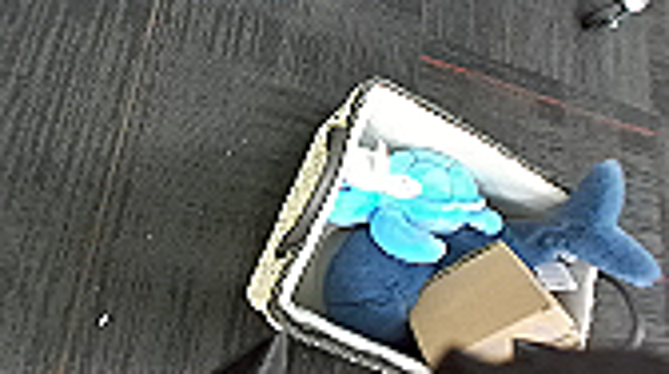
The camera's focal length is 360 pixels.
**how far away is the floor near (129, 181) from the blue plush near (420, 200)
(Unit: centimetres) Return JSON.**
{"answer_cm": 36.3}

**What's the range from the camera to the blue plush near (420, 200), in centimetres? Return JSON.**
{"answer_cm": 42.2}

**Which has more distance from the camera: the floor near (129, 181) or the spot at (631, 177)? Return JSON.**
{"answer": "spot at (631, 177)"}

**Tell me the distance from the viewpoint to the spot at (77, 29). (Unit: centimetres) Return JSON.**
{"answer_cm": 45.9}

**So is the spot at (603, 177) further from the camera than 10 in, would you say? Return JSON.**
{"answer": true}

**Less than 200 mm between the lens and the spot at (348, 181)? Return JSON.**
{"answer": false}

